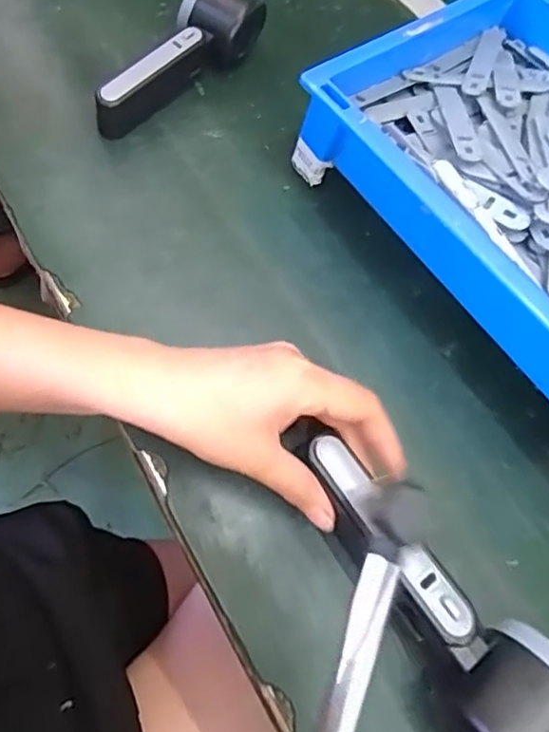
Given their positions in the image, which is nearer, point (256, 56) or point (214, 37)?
point (214, 37)

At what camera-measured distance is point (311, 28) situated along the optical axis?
48.7 centimetres

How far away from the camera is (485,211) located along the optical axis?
1.181ft

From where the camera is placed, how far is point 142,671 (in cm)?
49.1

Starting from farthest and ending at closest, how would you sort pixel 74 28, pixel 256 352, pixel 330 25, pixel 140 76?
pixel 330 25
pixel 74 28
pixel 140 76
pixel 256 352

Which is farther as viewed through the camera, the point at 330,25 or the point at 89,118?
the point at 330,25

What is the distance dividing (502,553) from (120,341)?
0.767 feet

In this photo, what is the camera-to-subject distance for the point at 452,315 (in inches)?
16.56

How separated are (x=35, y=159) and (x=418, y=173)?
26.0 cm

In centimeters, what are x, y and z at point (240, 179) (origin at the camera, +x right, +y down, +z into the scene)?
(-2.5, -14.0, 42.2)

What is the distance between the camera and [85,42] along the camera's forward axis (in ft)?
1.416

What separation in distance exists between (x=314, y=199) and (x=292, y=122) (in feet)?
0.244

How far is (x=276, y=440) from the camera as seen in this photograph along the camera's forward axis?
1.037 feet

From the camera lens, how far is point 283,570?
0.353m

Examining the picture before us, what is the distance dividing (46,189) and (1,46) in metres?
0.153

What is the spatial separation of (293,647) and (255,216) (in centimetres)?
24.9

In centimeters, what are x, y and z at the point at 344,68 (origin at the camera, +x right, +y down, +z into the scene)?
(4.5, -19.4, 36.3)

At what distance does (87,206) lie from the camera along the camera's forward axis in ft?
1.260

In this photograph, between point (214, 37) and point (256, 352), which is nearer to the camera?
point (256, 352)

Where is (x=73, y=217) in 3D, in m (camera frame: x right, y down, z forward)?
(-0.138, -0.103, 0.381)

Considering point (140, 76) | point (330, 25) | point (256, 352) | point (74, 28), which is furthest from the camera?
point (330, 25)

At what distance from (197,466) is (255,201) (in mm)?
186

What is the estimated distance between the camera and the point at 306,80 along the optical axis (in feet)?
1.167
